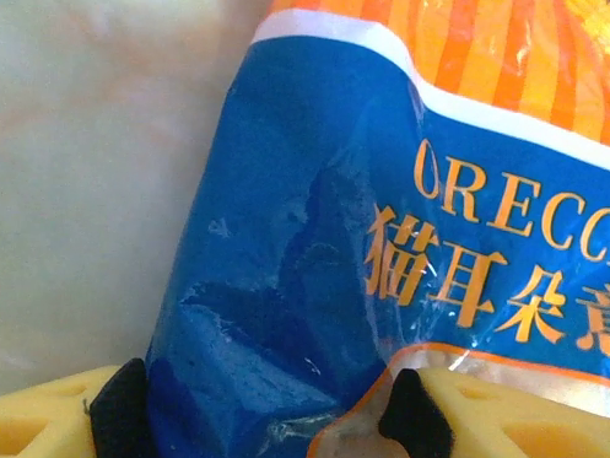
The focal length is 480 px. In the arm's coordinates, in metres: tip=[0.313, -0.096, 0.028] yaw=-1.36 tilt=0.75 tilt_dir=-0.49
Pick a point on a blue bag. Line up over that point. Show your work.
Blue bag: at (363, 199)
Spot straight below the gripper: (271, 361)
Gap right in the picture ≈ 0.007 m
Gap up in the picture ≈ 0.031 m
Picture right, in the arm's axes = (cos(yaw), sin(yaw)) = (cos(-1.36), sin(-1.36)) = (0.209, -0.978)
Picture up, in the arm's axes = (-sin(yaw), cos(yaw)) = (0.978, 0.209)
Move = gap right × picture right + gap up × picture up = 0.007 × (0.209, -0.978) + 0.031 × (0.978, 0.209) = (0.032, 0.000) m
Target = tip + move = (0.313, -0.096) + (0.032, 0.000) = (0.345, -0.096) m
Distance to move = √(0.032² + 0.000²) = 0.032 m
Lined up before moving (within 0.02 m)? 0.032 ≥ 0.02, so no
